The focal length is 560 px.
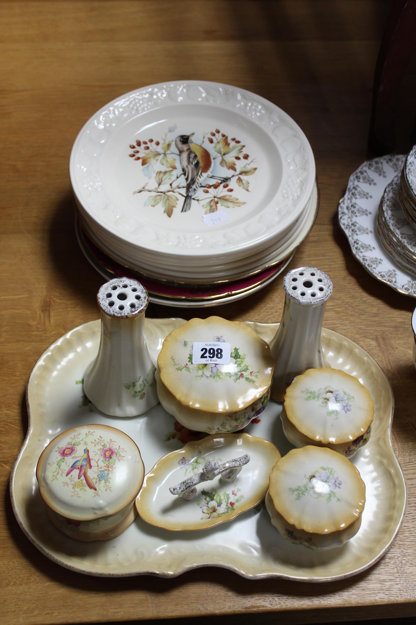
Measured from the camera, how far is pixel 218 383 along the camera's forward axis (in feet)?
1.86

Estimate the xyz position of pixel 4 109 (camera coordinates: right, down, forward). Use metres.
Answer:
(-0.37, -0.37, 1.02)

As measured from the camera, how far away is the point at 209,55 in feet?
3.65

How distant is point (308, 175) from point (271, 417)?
33 centimetres

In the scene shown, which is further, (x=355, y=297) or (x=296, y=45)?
(x=296, y=45)

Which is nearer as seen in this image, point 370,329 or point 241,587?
point 241,587

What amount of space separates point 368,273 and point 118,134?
42cm

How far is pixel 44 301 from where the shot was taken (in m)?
0.77

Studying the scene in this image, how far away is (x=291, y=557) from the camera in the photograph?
1.77ft

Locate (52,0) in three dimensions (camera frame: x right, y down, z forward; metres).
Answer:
(-0.34, -0.68, 1.21)

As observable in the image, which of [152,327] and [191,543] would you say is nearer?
[191,543]

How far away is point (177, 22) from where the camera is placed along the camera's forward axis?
117 cm

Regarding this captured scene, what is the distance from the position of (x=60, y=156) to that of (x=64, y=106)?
0.13 meters

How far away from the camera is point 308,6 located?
1.21 meters

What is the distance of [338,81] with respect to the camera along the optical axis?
1.08 meters

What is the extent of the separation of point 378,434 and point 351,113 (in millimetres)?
642

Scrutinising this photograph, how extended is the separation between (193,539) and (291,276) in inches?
10.9

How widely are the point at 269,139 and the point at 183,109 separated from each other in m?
0.16

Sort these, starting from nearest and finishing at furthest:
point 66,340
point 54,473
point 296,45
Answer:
point 54,473, point 66,340, point 296,45

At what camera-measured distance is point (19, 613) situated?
20.8 inches

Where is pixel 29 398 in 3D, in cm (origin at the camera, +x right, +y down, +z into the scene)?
(-20, 10, 63)

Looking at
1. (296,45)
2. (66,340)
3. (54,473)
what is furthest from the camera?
(296,45)

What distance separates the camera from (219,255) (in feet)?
2.17
